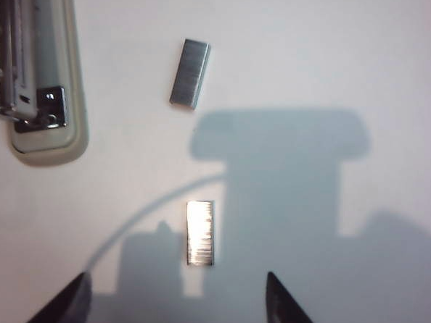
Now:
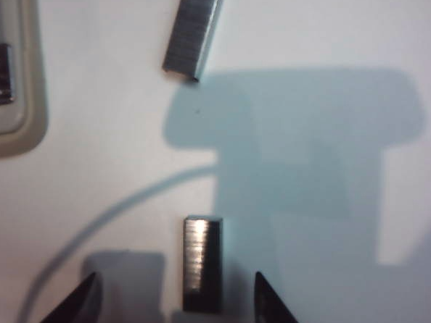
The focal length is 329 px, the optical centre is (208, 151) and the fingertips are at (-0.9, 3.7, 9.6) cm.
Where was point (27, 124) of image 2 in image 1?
[76, 141]
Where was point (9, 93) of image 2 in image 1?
[63, 120]
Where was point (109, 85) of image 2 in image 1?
[131, 113]
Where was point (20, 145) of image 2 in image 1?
[69, 156]
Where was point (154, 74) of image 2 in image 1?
[163, 105]
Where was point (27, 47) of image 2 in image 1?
[75, 88]
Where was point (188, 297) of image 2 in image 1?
[190, 255]
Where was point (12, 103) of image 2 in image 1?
[65, 127]
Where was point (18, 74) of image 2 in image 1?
[70, 107]
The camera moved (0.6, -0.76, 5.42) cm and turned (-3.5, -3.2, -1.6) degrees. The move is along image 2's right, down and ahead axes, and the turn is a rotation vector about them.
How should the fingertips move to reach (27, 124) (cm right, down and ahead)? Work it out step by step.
In image 1: (76, 141)
Lens distortion: small
With the camera's turn undone = (76, 141) rotated by (3.5, 3.2, 1.6) degrees = (97, 118)
Disparity in x = 97 - 27 = 70 px
Pixels from centre = 97 - 208 = -111 px
Depth = (focal length * move right - pixels from centre * move ahead) / disparity = (329 * 0.6 - (-111) * 5.42) / 70 = (197.4 - (-601.62)) / 70 = 799.02 / 70 = 11.4 cm
Right of the camera = (x - centre x) * depth / focal length = (27 - 208) * 11.4 / 329 = -6.3 cm
Down from the camera = (y - centre y) * depth / focal length = (124 - 151) * 11.4 / 329 = -0.9 cm
From the fingertips = (right, down, depth) - fingertips = (-6.3, -0.9, 11.4) - (-0.9, 3.7, 9.6) = (-5.4, -4.6, 1.8) cm
Would the fingertips close on that exact spot? no
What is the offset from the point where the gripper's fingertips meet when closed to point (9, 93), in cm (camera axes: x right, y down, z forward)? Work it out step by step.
In image 1: (63, 120)
Lens distortion: small
With the camera's turn undone = (63, 120) rotated by (3.5, 3.2, 1.6) degrees = (85, 97)
Disparity in x = 85 - 9 = 76 px
Pixels from centre = 85 - 208 = -123 px
Depth = (focal length * move right - pixels from centre * move ahead) / disparity = (329 * 0.6 - (-123) * 5.42) / 76 = (197.4 - (-666.66)) / 76 = 864.06 / 76 = 11.4 cm
Right of the camera = (x - centre x) * depth / focal length = (9 - 208) * 11.4 / 329 = -6.9 cm
Down from the camera = (y - centre y) * depth / focal length = (93 - 151) * 11.4 / 329 = -2.0 cm
From the fingertips = (right, down, depth) - fingertips = (-6.9, -2.0, 11.4) - (-0.9, 3.7, 9.6) = (-6.0, -5.7, 1.8) cm
Would the fingertips close on that exact spot? no
